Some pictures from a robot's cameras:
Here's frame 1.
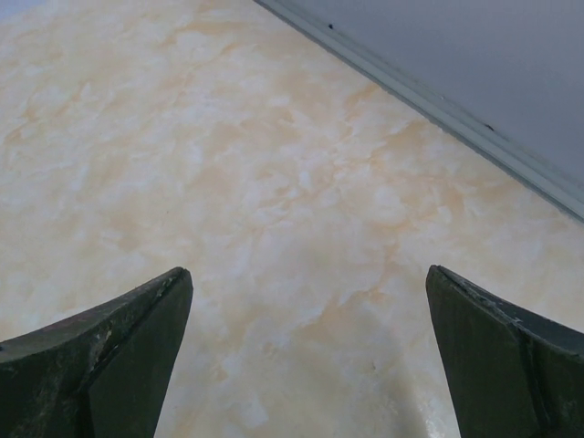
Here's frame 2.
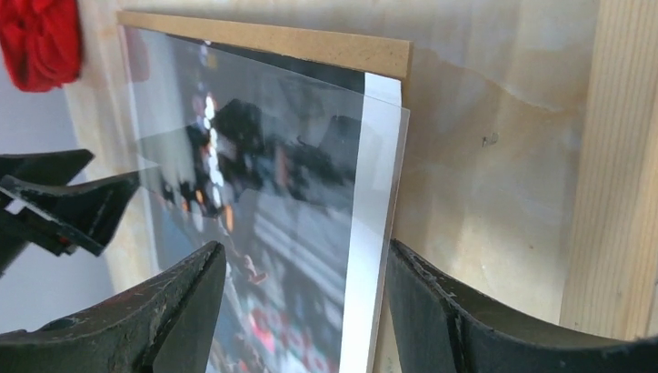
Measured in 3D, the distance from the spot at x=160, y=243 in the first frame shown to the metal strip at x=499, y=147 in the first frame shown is twenty-three centimetres.
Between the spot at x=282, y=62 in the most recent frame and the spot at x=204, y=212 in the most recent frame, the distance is fifteen centimetres.
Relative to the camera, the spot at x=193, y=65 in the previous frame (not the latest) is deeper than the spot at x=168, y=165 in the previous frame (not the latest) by six centimetres.
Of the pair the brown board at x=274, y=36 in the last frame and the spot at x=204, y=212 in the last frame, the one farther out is the spot at x=204, y=212 in the last frame.
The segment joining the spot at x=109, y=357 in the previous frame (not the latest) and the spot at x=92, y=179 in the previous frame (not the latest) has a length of twenty-three centimetres.
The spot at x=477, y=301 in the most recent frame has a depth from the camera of nine centimetres.
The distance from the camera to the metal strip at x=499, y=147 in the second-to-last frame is twenty-six centimetres.
